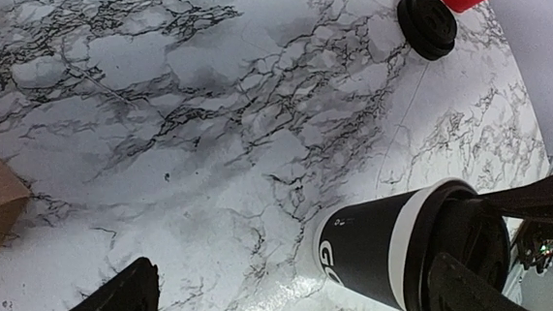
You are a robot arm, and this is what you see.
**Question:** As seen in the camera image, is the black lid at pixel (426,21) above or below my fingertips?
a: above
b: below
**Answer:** a: above

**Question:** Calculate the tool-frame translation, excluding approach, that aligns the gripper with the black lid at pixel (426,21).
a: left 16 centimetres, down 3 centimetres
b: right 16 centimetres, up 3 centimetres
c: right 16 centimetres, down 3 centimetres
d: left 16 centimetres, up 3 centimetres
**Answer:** b: right 16 centimetres, up 3 centimetres

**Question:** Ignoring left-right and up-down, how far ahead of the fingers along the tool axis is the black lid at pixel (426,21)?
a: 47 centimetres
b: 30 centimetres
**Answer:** b: 30 centimetres

